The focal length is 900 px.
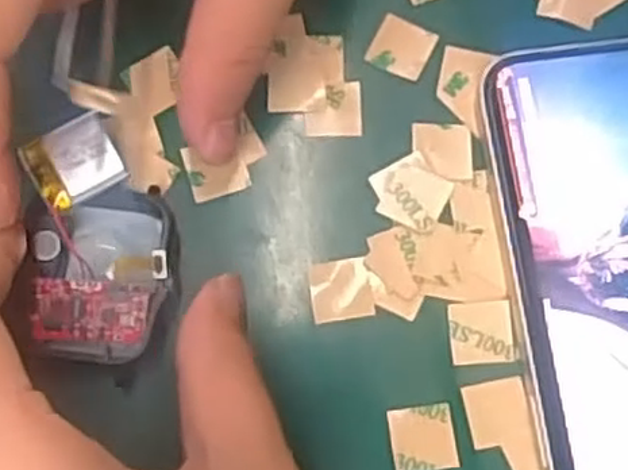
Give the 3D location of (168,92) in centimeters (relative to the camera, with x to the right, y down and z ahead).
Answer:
(-3.8, -3.7, 23.6)

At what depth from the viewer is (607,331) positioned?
0.213 m

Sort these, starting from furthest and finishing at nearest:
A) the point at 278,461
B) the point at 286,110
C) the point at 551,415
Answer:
the point at 286,110
the point at 551,415
the point at 278,461

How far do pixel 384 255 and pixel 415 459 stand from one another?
1.97 inches

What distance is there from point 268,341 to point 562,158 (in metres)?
0.085

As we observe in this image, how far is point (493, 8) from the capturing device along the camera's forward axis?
0.797 ft

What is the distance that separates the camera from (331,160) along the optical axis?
0.761ft

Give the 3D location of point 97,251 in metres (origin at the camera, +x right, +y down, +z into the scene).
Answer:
(-0.054, 0.004, 0.223)

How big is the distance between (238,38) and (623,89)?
99 mm

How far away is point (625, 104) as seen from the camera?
0.230 metres

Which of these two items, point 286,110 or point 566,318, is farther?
point 286,110

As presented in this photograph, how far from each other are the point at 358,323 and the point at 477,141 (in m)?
0.057

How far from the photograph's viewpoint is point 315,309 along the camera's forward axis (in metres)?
0.221

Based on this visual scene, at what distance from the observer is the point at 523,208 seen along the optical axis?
221 mm

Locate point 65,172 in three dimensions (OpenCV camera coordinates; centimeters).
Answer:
(-5.9, -1.5, 21.3)

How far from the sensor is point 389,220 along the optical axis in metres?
0.227

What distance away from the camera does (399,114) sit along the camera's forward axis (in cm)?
23.5

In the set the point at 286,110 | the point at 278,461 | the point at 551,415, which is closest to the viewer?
the point at 278,461

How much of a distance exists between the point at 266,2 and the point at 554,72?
0.077 m

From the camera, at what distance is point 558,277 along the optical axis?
21.6cm

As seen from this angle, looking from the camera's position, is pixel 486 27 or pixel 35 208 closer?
pixel 35 208

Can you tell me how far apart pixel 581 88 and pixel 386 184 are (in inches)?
2.15

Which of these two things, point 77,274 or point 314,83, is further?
point 314,83
